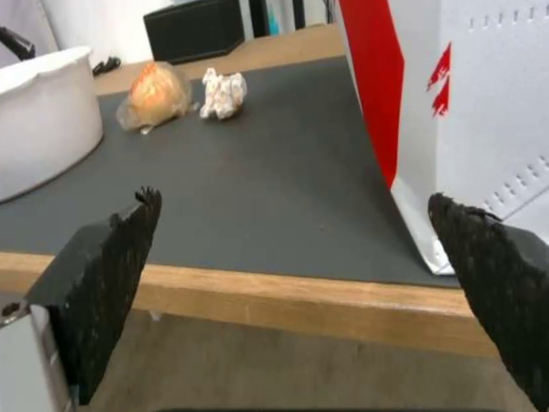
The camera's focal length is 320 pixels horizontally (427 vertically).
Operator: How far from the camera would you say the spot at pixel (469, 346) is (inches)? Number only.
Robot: 6.6
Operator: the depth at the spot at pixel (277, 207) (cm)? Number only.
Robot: 25.8
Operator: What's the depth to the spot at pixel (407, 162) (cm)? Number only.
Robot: 17.6
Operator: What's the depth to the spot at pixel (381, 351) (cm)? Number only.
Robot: 101.0
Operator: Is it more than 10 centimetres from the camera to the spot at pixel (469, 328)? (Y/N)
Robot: Y.
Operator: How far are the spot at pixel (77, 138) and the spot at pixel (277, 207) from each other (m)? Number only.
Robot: 0.290
